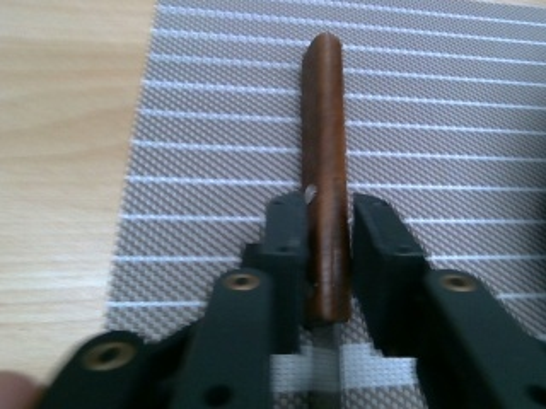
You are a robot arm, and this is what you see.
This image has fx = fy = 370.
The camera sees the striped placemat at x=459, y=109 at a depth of 14 cm.
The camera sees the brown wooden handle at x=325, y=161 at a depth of 10 cm.
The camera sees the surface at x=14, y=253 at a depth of 11 cm.
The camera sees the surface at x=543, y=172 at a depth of 13 cm.
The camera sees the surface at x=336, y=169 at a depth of 10 cm.
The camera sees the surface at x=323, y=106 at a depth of 11 cm.
